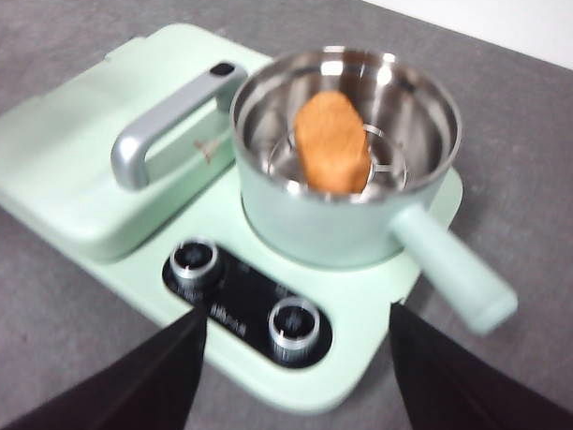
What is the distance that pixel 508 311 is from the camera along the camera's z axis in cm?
22.4

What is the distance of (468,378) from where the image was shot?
0.079 metres

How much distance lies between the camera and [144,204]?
1.015ft

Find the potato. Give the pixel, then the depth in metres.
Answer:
(334, 144), 0.280 metres

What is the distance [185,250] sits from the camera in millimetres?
298

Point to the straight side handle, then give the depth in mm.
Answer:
(452, 269), 240 mm

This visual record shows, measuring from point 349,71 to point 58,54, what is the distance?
0.438 metres

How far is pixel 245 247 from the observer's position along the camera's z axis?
12.77 inches

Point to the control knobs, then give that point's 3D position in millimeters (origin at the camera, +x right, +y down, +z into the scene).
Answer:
[293,321], at (5, 68, 269)

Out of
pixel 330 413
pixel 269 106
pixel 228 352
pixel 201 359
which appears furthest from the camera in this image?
pixel 269 106

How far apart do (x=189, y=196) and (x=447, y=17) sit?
1.639 ft

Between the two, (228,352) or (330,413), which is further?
(330,413)

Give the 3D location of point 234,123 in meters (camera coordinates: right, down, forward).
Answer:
(-0.035, -0.062, 0.284)

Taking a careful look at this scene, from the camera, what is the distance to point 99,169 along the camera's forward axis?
324 millimetres

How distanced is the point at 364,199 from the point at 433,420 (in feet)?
0.542

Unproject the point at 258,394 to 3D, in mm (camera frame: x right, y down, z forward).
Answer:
(-17, 114, 268)

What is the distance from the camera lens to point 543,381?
31.7 cm

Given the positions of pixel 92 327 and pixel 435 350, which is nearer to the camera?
pixel 435 350

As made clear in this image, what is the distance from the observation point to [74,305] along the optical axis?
35.5 cm

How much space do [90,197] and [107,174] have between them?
0.022m
